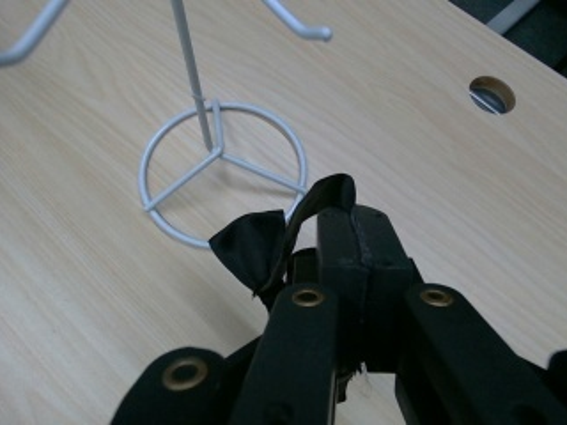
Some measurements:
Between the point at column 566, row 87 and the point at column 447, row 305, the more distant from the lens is the point at column 566, row 87.
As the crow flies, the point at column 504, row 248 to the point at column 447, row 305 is 28.6 centimetres.
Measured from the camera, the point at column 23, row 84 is 35.2 centimetres away.
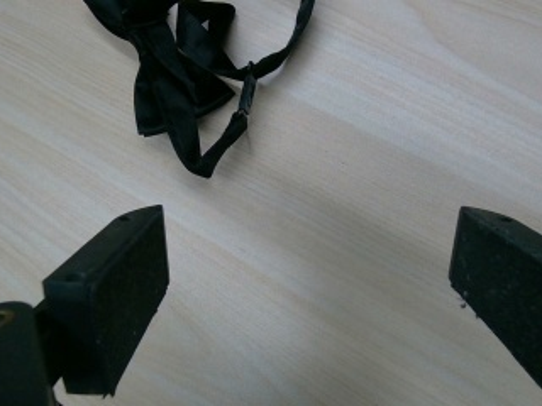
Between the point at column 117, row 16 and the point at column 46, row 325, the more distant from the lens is the point at column 117, row 16.
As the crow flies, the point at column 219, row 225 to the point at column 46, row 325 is 11.4 centimetres.
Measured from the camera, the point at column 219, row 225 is 17.7 centimetres away.
